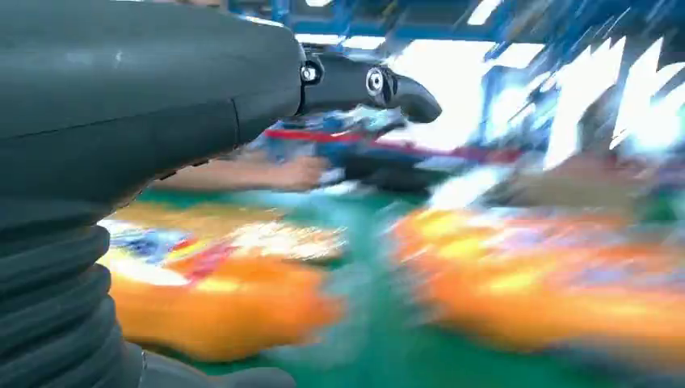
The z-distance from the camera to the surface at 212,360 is 22 cm.
